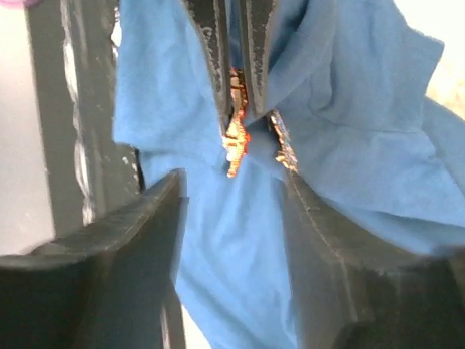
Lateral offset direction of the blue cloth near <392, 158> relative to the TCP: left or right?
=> The answer is right.
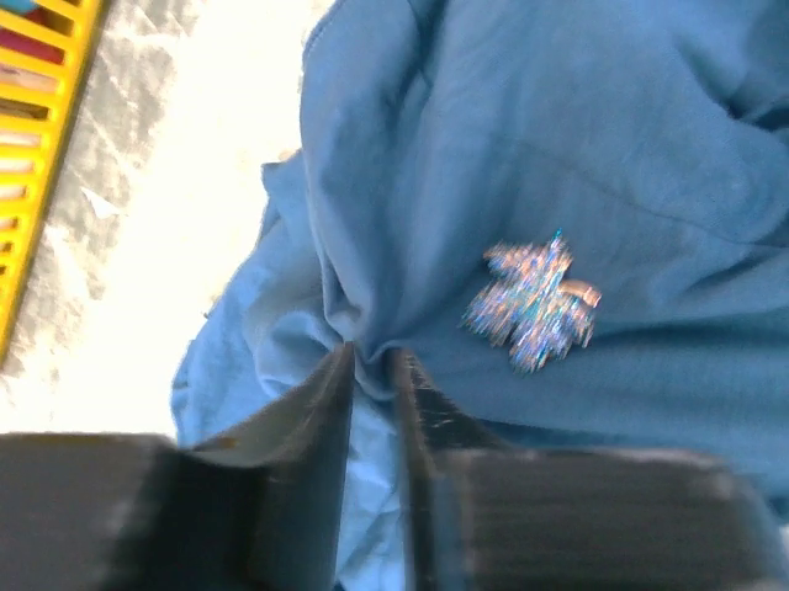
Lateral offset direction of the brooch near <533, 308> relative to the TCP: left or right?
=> The answer is right.
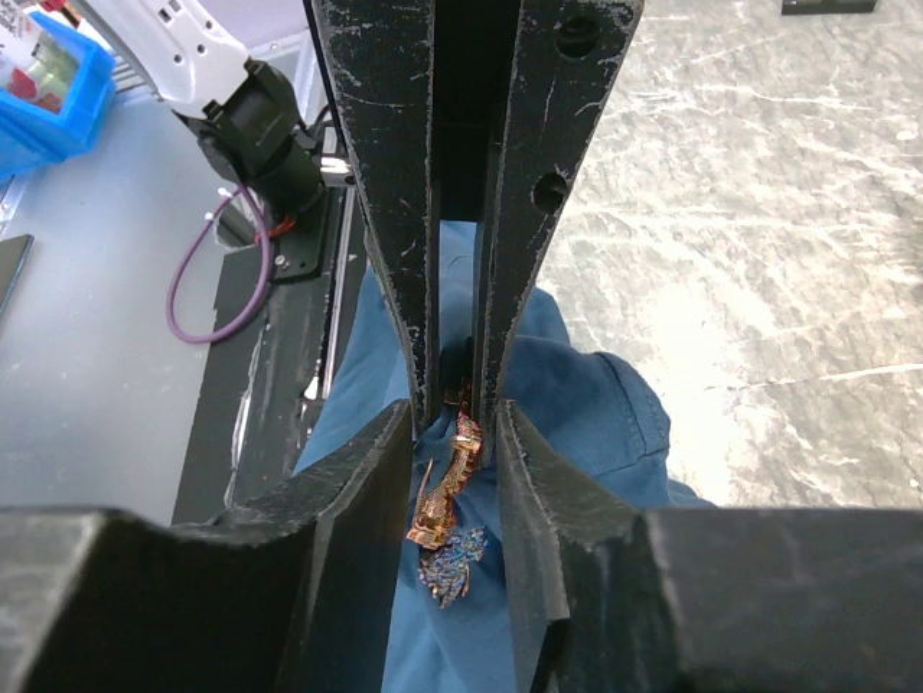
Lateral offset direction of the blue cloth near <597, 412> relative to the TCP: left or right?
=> The answer is right.
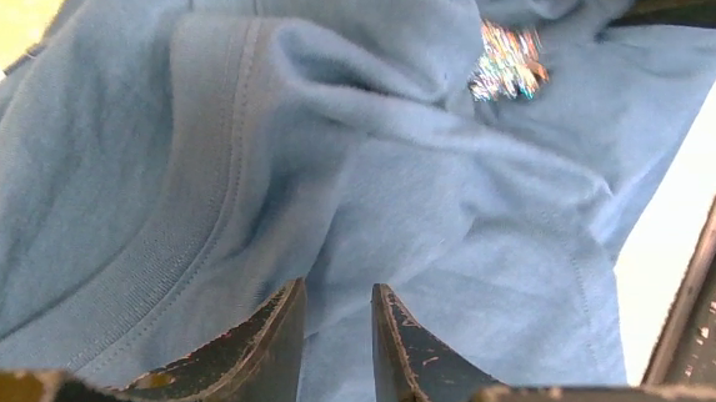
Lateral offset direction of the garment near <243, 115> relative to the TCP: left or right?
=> The answer is left.
